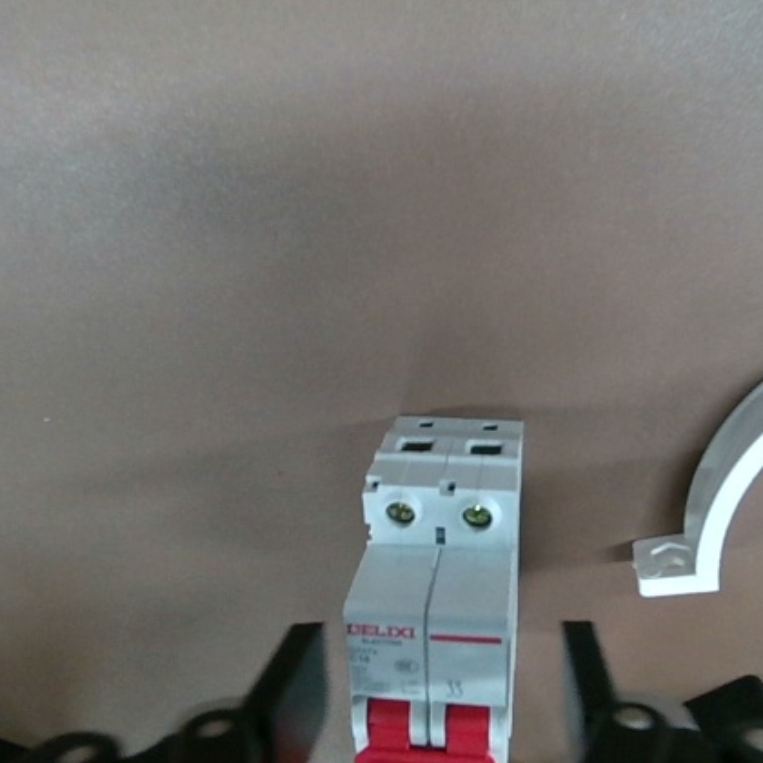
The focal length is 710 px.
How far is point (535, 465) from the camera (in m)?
0.202
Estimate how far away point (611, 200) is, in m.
0.170
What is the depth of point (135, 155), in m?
0.176
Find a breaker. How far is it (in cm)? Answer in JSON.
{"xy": [429, 613], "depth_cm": 14.7}
